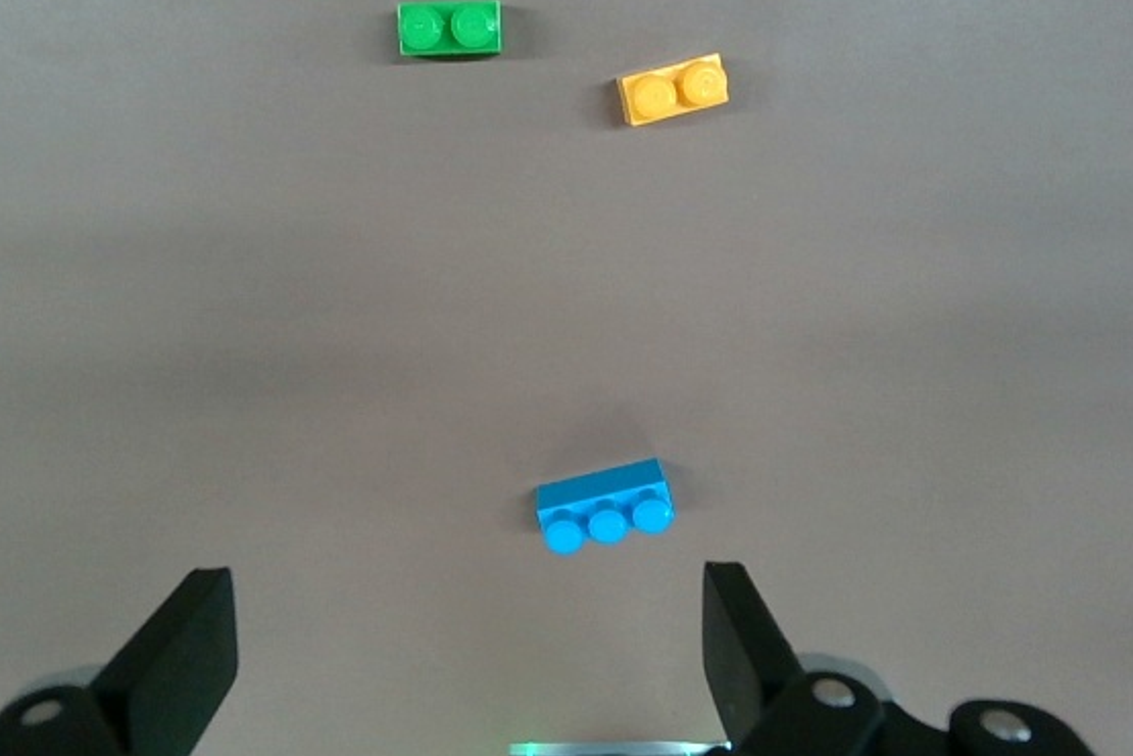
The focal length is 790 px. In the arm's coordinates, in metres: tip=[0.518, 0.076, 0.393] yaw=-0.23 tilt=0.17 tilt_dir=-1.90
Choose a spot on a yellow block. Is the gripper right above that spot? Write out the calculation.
Yellow block: at (664, 92)
Going straight down, the gripper lands at: (516, 225)
Offset right in the image: about 0.094 m
Offset up in the image: about 0.089 m
Image right, in the arm's axes = (cos(yaw), sin(yaw)) = (cos(-0.23), sin(-0.23)) = (0.974, -0.228)
Image up, in the arm's axes = (-sin(yaw), cos(yaw)) = (0.228, 0.974)
Move = offset right * image right + offset up * image up = 0.094 * (0.974, -0.228) + 0.089 * (0.228, 0.974) = (0.112, 0.065) m
Target = tip + move = (0.518, 0.076) + (0.112, 0.065) = (0.630, 0.141) m
Length of the move = sqrt(0.112^2 + 0.065^2) = 0.129 m
Lined up (within 0.02 m)? 0.129 >= 0.02, so no
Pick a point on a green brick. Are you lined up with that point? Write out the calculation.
Green brick: at (437, 27)
Going straight down, the gripper lands at: (516, 225)
Offset right in the image: about -0.042 m
Offset up in the image: about 0.130 m
Image right, in the arm's axes = (cos(yaw), sin(yaw)) = (cos(-0.23), sin(-0.23)) = (0.974, -0.228)
Image up, in the arm's axes = (-sin(yaw), cos(yaw)) = (0.228, 0.974)
Move = offset right * image right + offset up * image up = -0.042 * (0.974, -0.228) + 0.130 * (0.228, 0.974) = (-0.011, 0.136) m
Target = tip + move = (0.518, 0.076) + (-0.011, 0.136) = (0.507, 0.212) m
Length of the move = sqrt((-0.011)^2 + 0.136^2) = 0.136 m
Lined up (within 0.02 m)? 0.136 >= 0.02, so no
